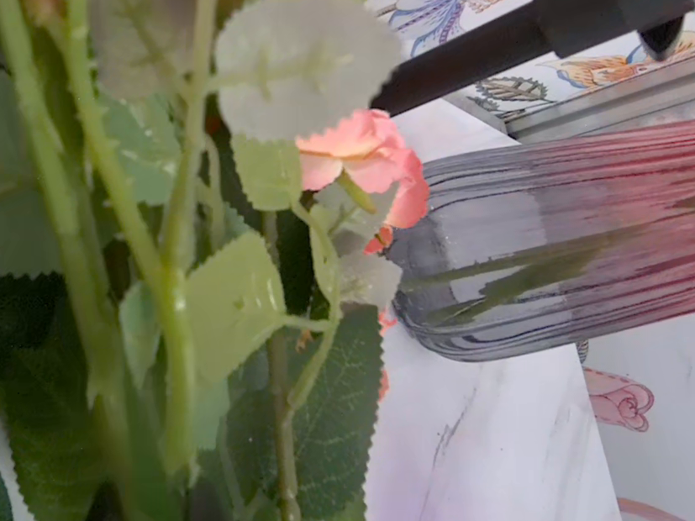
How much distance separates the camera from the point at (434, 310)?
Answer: Approximately 318 mm
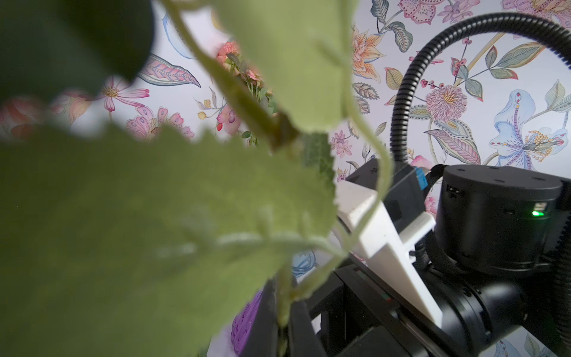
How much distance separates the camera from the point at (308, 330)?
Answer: Approximately 63 mm
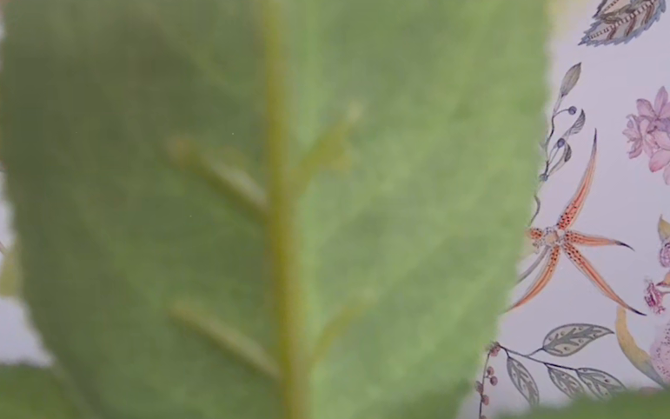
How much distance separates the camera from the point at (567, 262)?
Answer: Approximately 733 mm
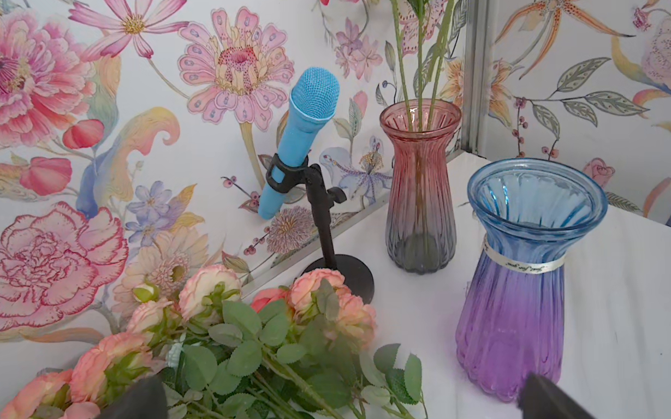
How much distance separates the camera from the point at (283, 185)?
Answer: Approximately 442 mm
